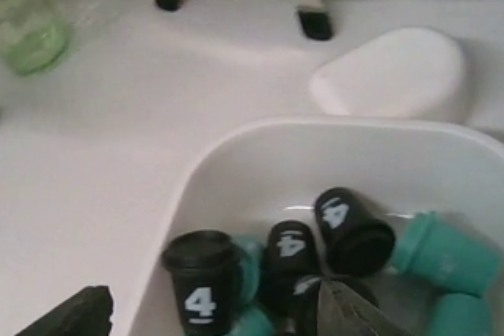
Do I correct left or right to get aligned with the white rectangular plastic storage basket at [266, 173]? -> Right.
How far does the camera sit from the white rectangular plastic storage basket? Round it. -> Close to 32 centimeters.
